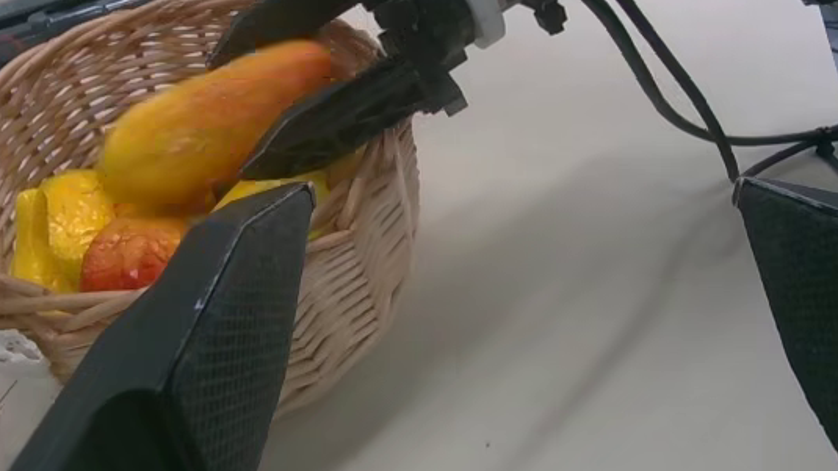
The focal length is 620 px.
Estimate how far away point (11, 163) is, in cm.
27.2
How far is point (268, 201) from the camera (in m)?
0.09
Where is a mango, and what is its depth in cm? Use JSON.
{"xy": [82, 208], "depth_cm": 25.4}
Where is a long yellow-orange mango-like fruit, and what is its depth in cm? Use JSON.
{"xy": [182, 144], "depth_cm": 24.9}
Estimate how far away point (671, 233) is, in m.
0.32
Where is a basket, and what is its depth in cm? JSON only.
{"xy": [36, 122], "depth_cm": 28.1}
